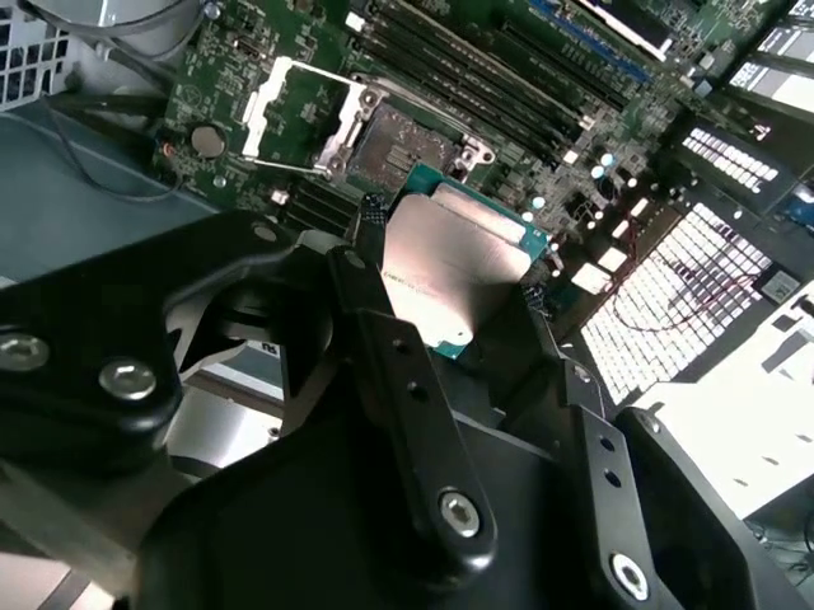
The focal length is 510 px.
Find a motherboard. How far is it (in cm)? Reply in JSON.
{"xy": [309, 104], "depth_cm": 31.0}
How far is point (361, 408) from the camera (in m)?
0.08
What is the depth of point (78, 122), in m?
0.33
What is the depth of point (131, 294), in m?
0.07
